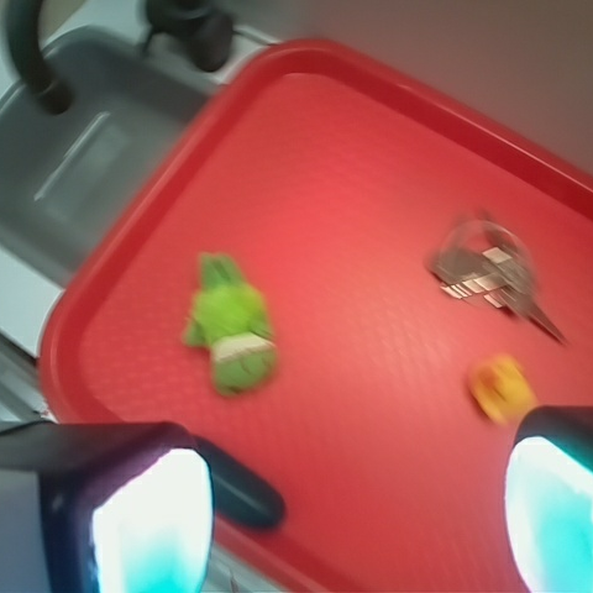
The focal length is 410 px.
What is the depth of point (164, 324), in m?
0.247
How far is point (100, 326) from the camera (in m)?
0.246
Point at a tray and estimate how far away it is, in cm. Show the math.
Pixel: (347, 321)
Opposite edges: (246, 557), (551, 156)
Size in the image = sqrt((551 - 246)^2 + (557 - 156)^2) = 504 px
Real size: about 30.5 cm
Distance = focal length * real size / size in the image = 410 * 30.5 / 504 = 24.8 cm
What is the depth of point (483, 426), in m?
0.238
